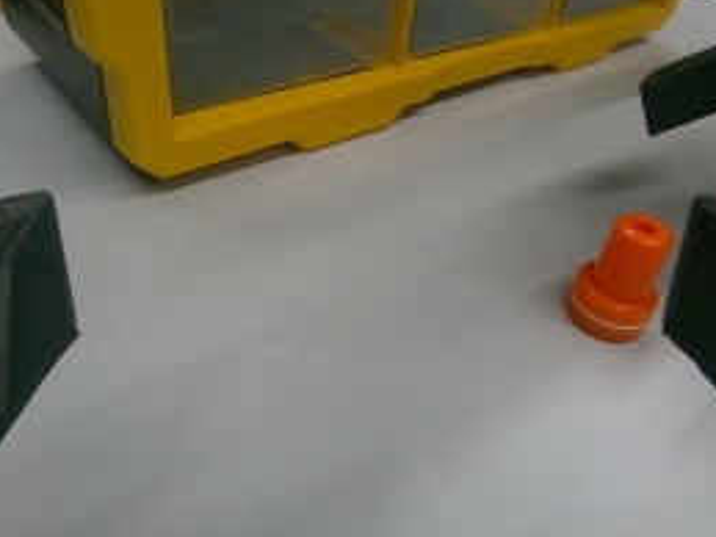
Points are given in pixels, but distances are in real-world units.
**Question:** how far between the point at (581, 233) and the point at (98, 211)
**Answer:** 7.4 in

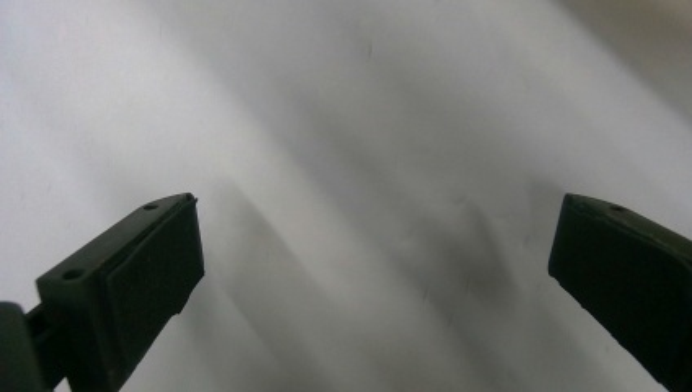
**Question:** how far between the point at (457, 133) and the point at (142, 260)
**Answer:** 3.7 in

